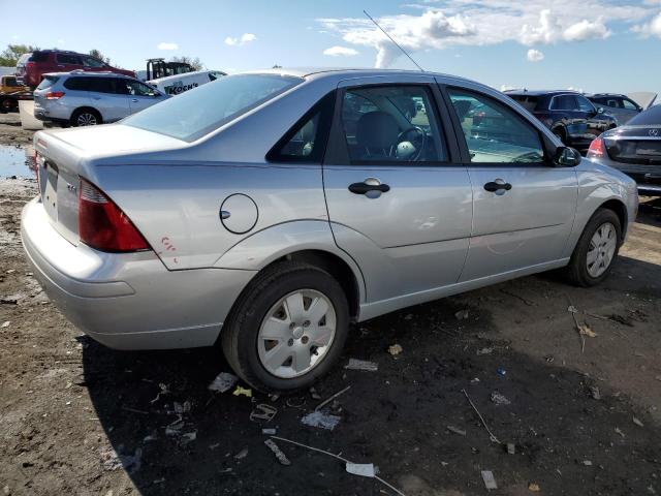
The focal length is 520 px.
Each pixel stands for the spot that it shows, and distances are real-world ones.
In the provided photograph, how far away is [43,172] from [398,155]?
6.60 ft

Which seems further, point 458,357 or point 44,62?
point 44,62

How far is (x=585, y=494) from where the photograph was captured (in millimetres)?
2260

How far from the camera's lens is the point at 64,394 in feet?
9.00

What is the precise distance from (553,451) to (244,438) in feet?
4.94

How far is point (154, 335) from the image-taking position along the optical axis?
7.86 feet

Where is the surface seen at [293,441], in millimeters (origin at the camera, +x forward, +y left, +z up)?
(2486, 177, -933)

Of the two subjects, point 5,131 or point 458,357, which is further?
point 5,131

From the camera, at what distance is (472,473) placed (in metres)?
2.35

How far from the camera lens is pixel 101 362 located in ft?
10.1

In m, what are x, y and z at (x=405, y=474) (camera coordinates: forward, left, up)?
(2.31, -0.34, -1.01)

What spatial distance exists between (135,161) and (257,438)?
1.41m

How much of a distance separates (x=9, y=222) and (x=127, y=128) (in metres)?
3.28

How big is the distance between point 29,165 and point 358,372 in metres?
8.53

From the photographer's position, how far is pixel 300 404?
9.15 feet

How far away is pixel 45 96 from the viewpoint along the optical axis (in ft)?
43.7

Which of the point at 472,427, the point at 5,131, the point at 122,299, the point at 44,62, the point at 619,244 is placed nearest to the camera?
the point at 122,299

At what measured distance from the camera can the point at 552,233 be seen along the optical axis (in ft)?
12.9

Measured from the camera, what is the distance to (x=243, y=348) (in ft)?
8.56

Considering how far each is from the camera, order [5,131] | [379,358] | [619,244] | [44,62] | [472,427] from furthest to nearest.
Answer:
1. [44,62]
2. [5,131]
3. [619,244]
4. [379,358]
5. [472,427]

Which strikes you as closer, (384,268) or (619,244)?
(384,268)

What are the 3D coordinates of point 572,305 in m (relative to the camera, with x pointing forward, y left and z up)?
(4.26, -2.00, -0.47)

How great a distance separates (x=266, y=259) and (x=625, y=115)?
684 inches
